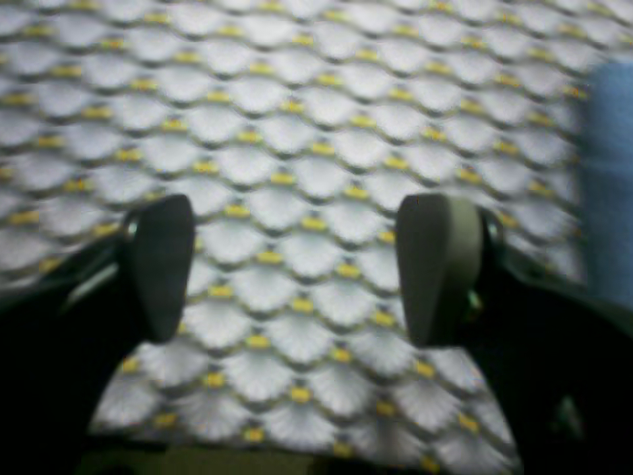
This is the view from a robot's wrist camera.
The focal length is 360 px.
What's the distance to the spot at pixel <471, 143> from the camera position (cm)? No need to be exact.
20

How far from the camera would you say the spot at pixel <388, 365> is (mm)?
170

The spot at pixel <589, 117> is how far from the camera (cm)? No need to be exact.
21

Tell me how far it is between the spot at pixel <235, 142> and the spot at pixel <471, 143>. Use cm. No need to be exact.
13

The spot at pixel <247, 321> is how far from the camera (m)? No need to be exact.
0.17

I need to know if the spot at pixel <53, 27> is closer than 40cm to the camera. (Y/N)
Y.

